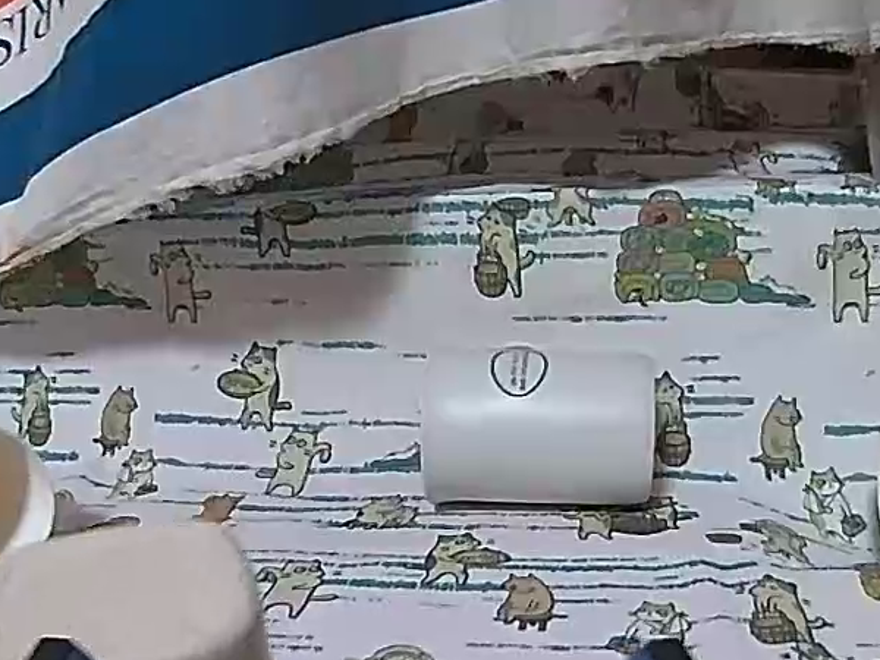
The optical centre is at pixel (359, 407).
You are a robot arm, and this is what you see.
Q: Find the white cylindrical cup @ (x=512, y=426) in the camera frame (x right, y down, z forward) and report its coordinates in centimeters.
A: [7.0, 0.6, 41.5]
